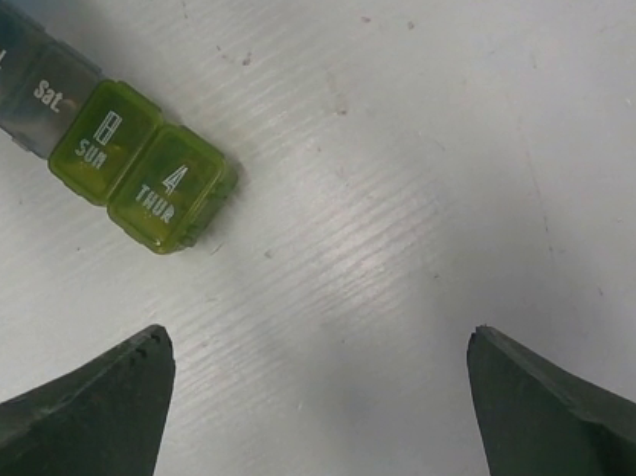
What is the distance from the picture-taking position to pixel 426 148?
0.215 meters

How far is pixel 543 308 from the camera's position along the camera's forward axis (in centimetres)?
20.3

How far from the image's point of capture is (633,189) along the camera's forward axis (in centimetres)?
20.1

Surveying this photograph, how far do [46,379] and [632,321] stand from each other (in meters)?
0.220

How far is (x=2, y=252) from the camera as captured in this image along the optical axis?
0.243m

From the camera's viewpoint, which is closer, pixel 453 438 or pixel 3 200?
pixel 453 438

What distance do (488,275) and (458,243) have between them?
0.015 meters

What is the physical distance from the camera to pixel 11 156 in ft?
0.806

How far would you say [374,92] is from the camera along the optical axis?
220mm

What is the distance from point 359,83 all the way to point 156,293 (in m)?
0.111

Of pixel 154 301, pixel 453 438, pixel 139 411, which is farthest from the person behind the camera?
pixel 154 301

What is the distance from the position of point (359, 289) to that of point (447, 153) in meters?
0.058

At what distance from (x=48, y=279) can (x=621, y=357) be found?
21.7 centimetres

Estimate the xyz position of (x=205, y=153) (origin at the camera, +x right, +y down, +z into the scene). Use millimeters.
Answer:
(-38, -29, 204)

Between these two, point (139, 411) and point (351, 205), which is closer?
point (139, 411)

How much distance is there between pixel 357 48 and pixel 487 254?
0.293 ft

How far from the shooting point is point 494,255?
208mm

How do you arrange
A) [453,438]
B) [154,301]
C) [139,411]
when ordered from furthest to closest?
1. [154,301]
2. [453,438]
3. [139,411]

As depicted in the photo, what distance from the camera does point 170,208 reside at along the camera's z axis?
0.205 meters

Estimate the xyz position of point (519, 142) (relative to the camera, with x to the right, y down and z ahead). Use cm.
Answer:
(7.1, -3.3, 20.9)

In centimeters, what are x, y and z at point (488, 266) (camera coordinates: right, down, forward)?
(6.0, 1.0, 20.8)

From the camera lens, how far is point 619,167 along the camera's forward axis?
0.664 feet

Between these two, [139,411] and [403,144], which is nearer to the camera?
[139,411]
